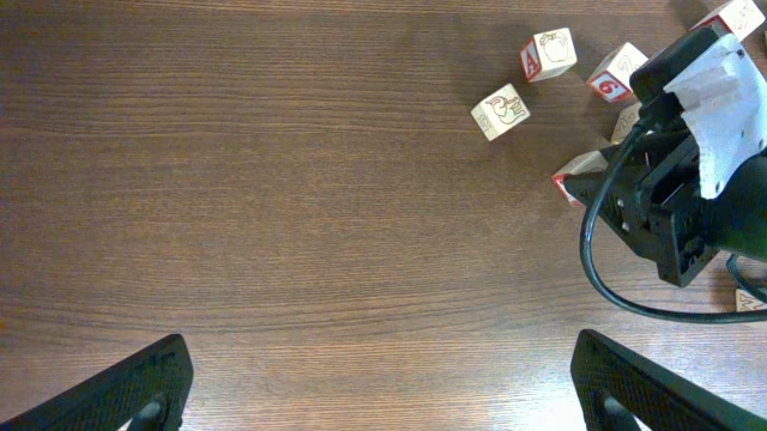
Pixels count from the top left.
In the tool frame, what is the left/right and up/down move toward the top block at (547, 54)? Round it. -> Right: 13 cm; up: 5 cm.
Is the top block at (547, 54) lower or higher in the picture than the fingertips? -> Higher.
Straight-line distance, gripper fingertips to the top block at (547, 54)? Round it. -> Roughly 30 cm.
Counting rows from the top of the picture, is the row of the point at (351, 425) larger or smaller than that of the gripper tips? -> Larger.
